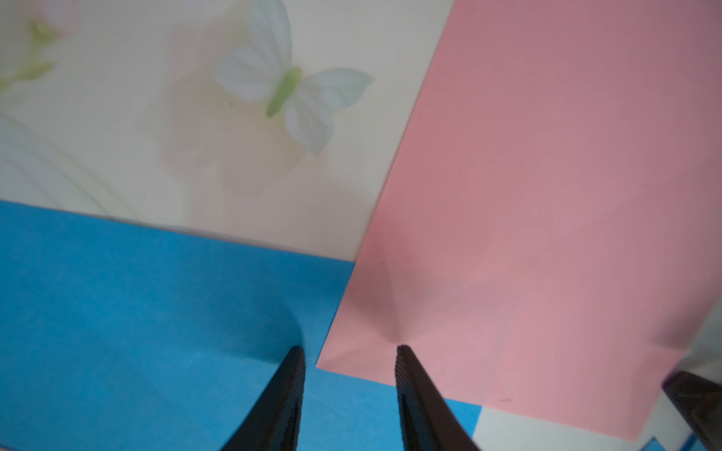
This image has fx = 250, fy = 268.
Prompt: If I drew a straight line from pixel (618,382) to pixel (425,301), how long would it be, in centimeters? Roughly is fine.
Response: around 12 centimeters

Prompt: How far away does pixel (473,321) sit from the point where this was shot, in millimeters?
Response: around 110 millimeters

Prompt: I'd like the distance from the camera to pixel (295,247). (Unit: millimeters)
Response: around 92 millimeters

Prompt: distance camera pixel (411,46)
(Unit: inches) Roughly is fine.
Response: around 3 inches

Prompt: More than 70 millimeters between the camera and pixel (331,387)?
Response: yes

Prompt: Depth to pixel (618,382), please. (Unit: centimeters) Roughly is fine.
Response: around 13 centimeters

